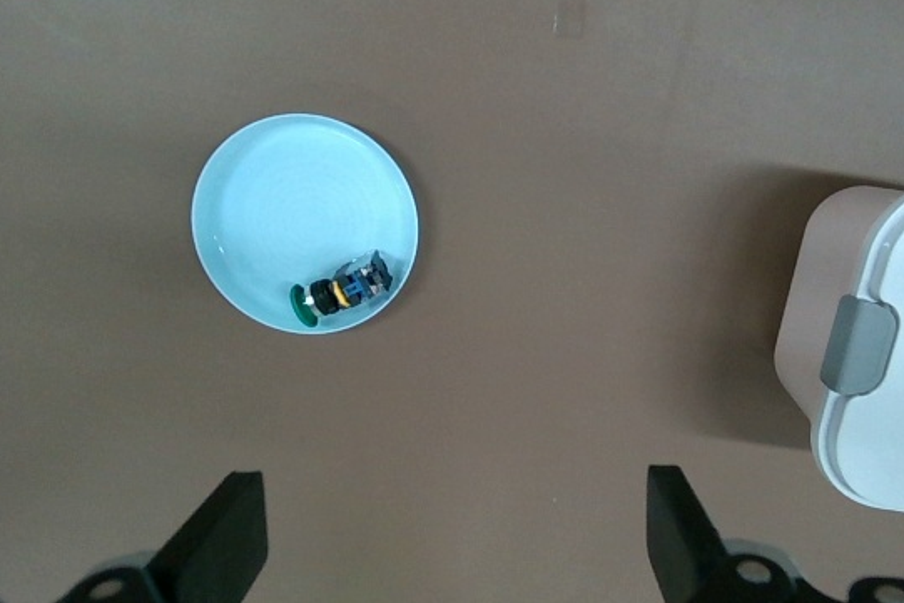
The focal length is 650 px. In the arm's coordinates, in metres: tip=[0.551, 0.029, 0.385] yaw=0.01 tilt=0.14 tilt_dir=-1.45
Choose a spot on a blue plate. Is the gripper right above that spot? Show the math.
Blue plate: pixel (301, 194)
Spot straight below the gripper: (481, 202)
Gap right in the image ≈ -0.150 m
Gap up in the image ≈ 0.011 m
Image right, in the arm's axes = (cos(yaw), sin(yaw)) = (cos(0.01), sin(0.01)) = (1.000, 0.010)
Image up, in the arm's axes = (-sin(yaw), cos(yaw)) = (-0.010, 1.000)
Move = gap right × image right + gap up × image up = -0.150 × (1.000, 0.010) + 0.011 × (-0.010, 1.000) = (-0.150, 0.009) m
Goal = tip + move = (0.551, 0.029) + (-0.150, 0.009) = (0.401, 0.038) m
Distance to move = √((-0.150)² + 0.009²) = 0.150 m
Lined up (within 0.02 m)? 0.150 ≥ 0.02, so no
